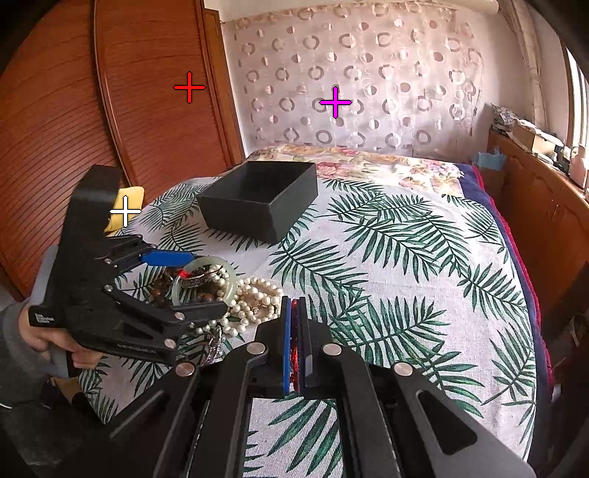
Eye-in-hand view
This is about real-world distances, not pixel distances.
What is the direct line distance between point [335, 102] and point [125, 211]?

They're about 186.7 centimeters apart.

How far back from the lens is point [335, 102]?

Maybe 170.0 centimeters.

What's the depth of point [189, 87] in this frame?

Looks like 91.9 centimeters.

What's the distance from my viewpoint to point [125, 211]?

I'd say 57.9 centimeters.

